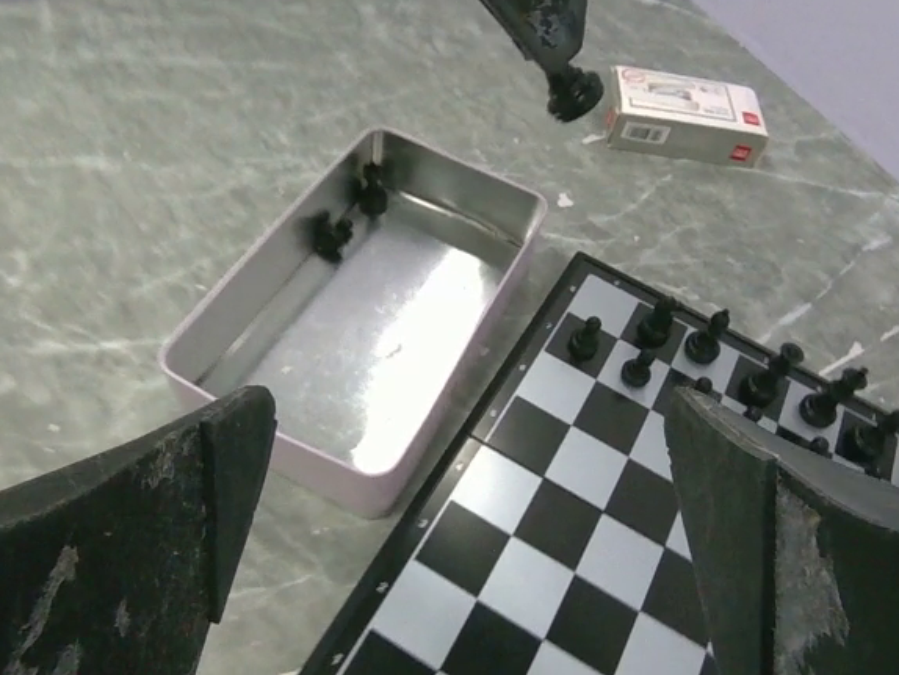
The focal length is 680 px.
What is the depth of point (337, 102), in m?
0.475
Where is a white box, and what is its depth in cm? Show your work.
Position in the image: (678, 116)
Edge pixels: (612, 106), (766, 129)
Size in the image = sqrt((766 - 612)^2 + (129 - 106)^2) = 156 px
Real size ≈ 11.4 cm
Depth = focal length * real size / size in the image = 680 * 11.4 / 156 = 49.7 cm
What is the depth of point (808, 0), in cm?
55.3
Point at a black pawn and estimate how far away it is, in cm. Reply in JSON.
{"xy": [700, 343], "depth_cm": 37.2}
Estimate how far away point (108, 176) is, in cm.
40.3
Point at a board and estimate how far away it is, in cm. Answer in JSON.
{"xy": [525, 597], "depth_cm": 28.7}
